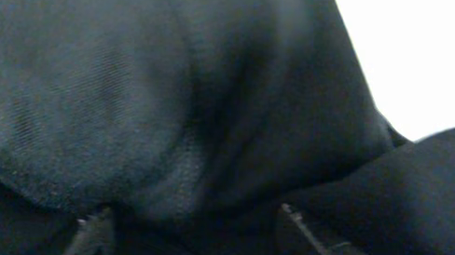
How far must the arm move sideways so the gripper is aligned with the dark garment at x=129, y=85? Left by 0.018 m.
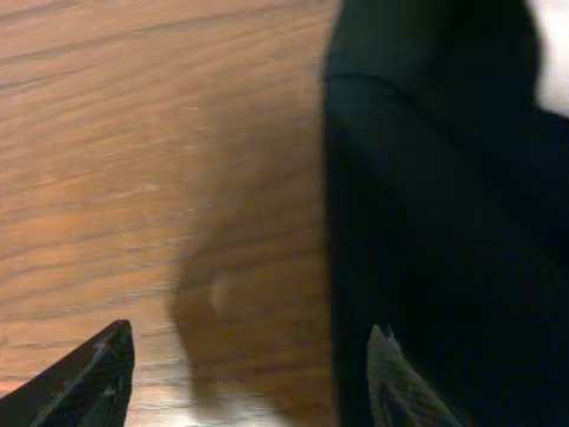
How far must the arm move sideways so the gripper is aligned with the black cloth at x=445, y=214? Right by 0.051 m.
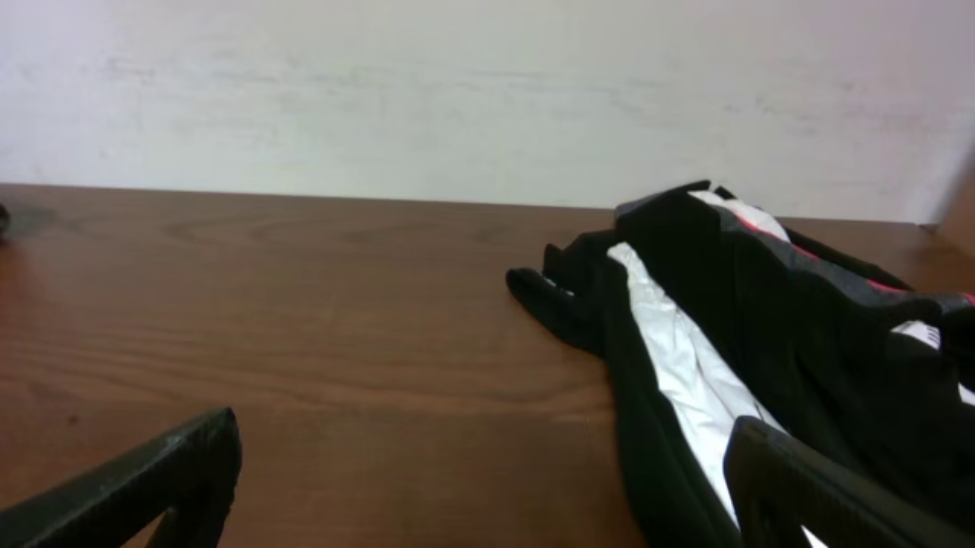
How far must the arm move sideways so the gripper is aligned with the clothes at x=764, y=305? Right by 0.216 m.
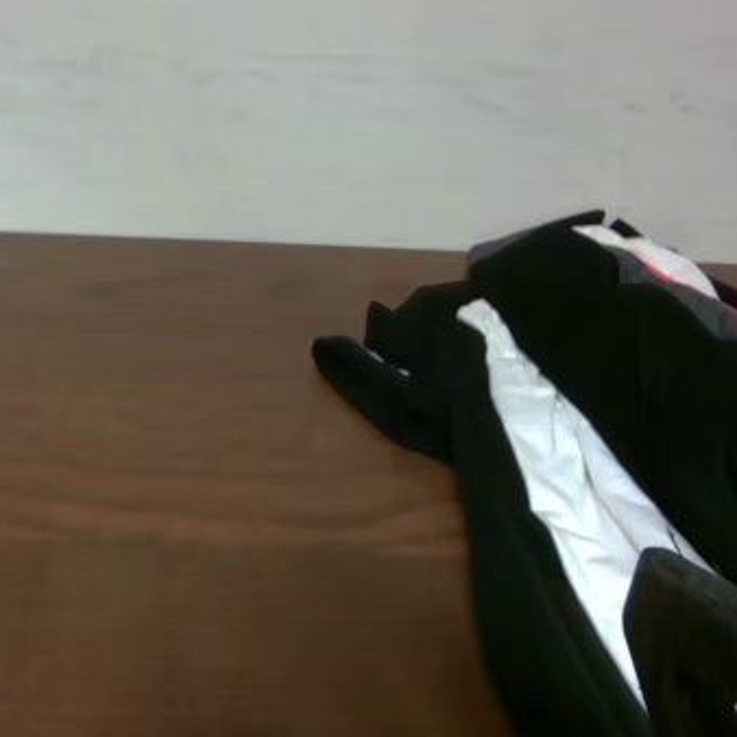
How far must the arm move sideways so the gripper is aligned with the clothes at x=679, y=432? Right by 0.201 m.
